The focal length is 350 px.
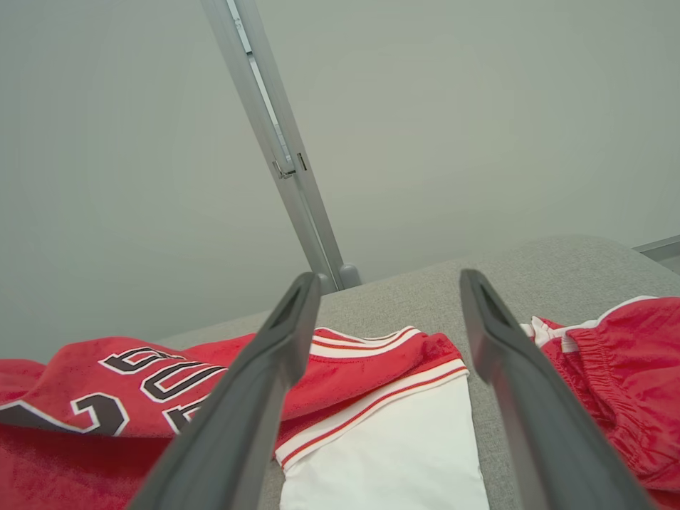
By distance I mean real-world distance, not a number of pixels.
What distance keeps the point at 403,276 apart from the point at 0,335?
912 millimetres

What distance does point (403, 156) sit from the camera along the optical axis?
2.129 feet

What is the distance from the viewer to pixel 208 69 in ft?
1.927

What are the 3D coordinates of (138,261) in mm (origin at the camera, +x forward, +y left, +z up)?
(734, 399, -13)

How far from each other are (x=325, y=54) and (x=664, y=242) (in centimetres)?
84.3

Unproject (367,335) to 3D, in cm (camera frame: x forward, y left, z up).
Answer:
(35.1, -2.8, -8.1)

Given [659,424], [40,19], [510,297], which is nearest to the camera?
[659,424]

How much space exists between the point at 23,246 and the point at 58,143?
0.764 feet

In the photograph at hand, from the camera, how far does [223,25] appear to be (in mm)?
559

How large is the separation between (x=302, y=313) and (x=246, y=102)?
0.603m

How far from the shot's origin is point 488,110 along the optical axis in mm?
611

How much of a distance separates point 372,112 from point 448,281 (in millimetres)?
367

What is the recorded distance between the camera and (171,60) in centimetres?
58.1

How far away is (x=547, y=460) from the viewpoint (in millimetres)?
55

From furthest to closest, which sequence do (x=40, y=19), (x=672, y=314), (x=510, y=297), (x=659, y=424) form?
(x=40, y=19)
(x=510, y=297)
(x=672, y=314)
(x=659, y=424)

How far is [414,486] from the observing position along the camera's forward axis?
0.712 feet

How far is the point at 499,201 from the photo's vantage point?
0.684 meters

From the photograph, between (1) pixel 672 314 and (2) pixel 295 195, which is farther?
(2) pixel 295 195

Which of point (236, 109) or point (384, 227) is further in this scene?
point (384, 227)

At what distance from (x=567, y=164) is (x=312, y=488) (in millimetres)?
710

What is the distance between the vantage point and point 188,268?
29.20 inches

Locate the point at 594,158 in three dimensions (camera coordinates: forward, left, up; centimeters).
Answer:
(64.1, -50.8, 19.3)

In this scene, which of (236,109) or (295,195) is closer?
(236,109)
